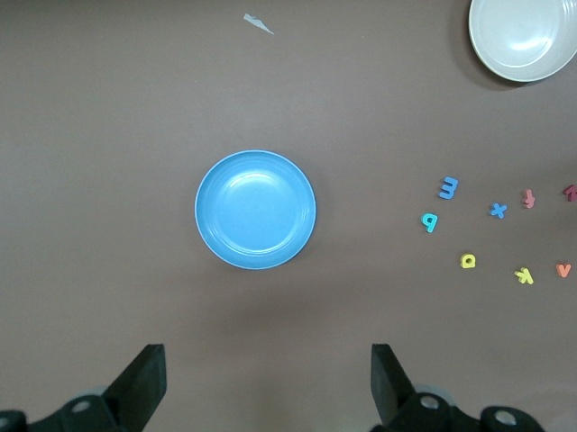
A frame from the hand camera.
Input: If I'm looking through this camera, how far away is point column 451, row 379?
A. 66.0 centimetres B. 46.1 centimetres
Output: A
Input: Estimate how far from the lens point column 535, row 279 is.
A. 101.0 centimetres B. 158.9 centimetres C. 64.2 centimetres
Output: C
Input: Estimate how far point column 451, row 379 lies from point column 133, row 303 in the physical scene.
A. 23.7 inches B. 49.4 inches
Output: A
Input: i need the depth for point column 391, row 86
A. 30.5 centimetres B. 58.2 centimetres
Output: B
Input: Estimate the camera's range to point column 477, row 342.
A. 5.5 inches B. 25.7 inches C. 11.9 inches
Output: B
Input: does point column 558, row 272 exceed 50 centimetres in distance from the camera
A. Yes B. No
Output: A
